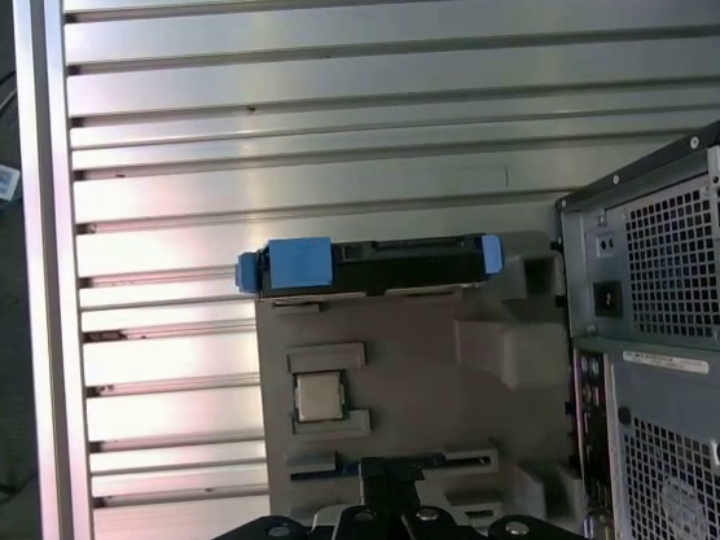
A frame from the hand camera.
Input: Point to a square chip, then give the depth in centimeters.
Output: (321,395), 35.5 cm
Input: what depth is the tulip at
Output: tulip not found
